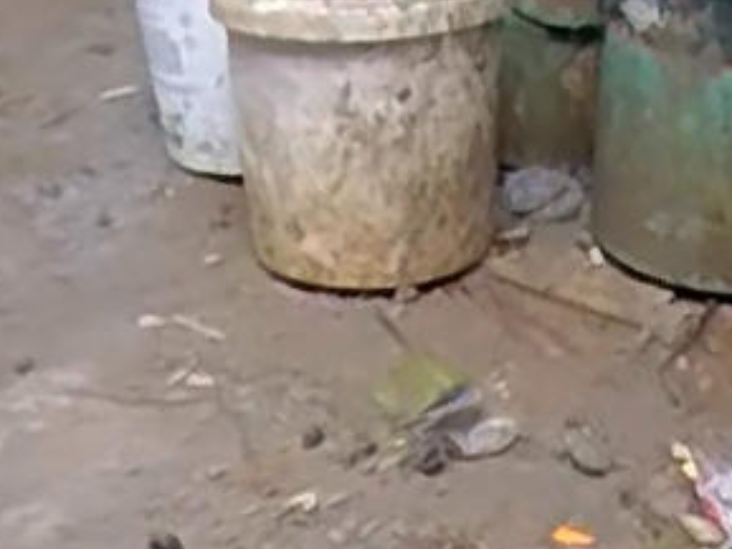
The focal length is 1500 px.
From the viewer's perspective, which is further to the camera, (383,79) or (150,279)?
(150,279)

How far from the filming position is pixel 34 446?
136.3 centimetres

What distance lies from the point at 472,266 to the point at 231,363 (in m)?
0.295

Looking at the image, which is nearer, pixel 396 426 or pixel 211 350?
pixel 396 426

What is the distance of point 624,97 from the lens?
1.499 meters

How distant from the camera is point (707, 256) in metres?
1.546

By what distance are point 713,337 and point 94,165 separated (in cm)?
81.6

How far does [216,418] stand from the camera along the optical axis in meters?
1.380

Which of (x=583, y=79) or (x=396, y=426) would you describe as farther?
(x=583, y=79)

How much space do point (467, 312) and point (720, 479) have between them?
356 millimetres

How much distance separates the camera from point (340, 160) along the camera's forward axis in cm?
150.3

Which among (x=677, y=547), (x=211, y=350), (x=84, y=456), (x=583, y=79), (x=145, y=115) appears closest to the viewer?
(x=677, y=547)

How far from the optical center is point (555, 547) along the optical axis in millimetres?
1194

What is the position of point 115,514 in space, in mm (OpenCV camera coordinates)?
(-207, 198, 1251)

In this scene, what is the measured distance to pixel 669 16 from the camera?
141.8cm

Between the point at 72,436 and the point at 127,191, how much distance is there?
544mm

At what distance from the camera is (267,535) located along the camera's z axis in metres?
1.214

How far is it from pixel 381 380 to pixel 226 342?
16.4cm

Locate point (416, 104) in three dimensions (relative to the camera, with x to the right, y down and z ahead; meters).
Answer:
(0.050, -0.168, 1.478)

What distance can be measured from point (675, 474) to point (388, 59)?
1.556 feet

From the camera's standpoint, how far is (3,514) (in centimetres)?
126.5

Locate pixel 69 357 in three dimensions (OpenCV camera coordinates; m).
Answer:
(-0.295, 0.083, 1.500)

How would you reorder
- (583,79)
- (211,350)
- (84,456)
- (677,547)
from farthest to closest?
(583,79) > (211,350) > (84,456) > (677,547)
